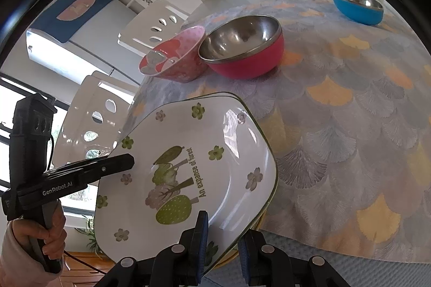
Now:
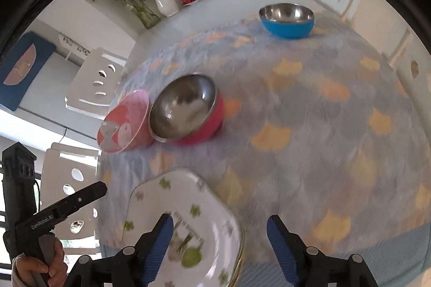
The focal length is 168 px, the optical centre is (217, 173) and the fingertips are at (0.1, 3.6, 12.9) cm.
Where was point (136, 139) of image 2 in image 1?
[180, 63]
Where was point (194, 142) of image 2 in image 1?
[243, 76]
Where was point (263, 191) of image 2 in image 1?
[311, 143]
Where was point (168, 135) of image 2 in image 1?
[217, 61]
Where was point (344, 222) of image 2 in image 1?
[392, 218]
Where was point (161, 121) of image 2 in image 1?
[213, 49]
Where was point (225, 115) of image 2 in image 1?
[283, 62]
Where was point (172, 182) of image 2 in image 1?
[206, 111]
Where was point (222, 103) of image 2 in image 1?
[283, 49]
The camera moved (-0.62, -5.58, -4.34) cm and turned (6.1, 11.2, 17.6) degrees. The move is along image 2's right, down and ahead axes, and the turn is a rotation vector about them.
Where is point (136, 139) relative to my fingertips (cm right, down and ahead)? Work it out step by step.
Same point in image 1: (180, 63)
Lens distortion: too large to triangulate
Depth by eye: about 24.2 cm
Right of the camera: about -13.0 cm
Down from the camera: about -5.5 cm
Offset = (right, down, depth) - fingertips = (-13.0, -5.5, 24.2) - (0.1, 3.6, 12.9) = (-13.1, -9.1, 11.3) cm
Between the fingers? no
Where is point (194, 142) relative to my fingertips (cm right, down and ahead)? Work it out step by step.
Same point in image 1: (243, 76)
Lens distortion: too large to triangulate
Depth by eye: about 22.1 cm
Right of the camera = (x - centre x) * depth / focal length = (194 - 217) * 22.1 / 168 = -3.0 cm
Down from the camera = (y - centre y) * depth / focal length = (142 - 173) * 22.1 / 168 = -4.1 cm
Offset = (right, down, depth) - fingertips = (-3.0, -4.1, 22.1) - (0.1, 3.6, 12.9) = (-3.1, -7.7, 9.2) cm
Between the fingers? no
